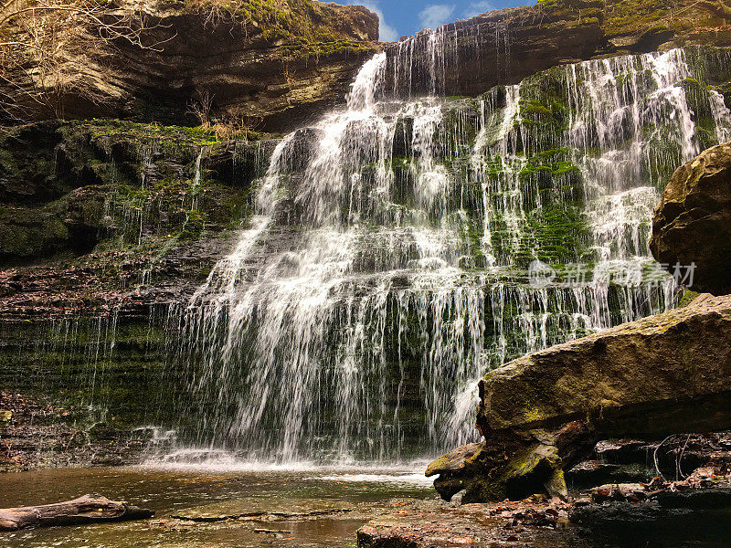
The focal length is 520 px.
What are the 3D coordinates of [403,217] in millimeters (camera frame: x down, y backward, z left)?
(-1598, -14750, -1078)

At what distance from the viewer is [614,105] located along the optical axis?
15891 millimetres

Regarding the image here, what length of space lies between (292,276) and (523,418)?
943 cm

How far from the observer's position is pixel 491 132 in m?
16.5

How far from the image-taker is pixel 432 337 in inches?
392

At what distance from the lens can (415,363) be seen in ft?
32.2

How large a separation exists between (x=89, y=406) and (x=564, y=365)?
33.0 ft

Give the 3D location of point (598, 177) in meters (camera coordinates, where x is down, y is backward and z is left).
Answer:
(-2.73, -14.71, -6.62)

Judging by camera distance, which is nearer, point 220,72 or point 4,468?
point 4,468

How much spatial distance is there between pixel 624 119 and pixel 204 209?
12962 millimetres

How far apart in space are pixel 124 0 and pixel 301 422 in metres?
16.7

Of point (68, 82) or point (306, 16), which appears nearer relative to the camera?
point (68, 82)

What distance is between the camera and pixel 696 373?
3.51 meters

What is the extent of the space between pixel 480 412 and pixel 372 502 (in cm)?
156

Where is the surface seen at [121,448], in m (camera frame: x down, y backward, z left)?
(3.43, -10.16, 4.77)

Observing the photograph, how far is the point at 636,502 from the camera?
4223 millimetres

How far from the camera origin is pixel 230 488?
6246mm

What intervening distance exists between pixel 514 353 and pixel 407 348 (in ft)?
6.50

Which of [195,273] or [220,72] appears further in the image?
[220,72]

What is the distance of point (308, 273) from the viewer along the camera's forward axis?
1308 cm

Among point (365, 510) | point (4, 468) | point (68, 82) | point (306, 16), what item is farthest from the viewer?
point (306, 16)

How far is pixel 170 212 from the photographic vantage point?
15461mm

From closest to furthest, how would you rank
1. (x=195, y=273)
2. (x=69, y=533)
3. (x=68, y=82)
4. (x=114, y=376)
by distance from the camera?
1. (x=69, y=533)
2. (x=114, y=376)
3. (x=195, y=273)
4. (x=68, y=82)
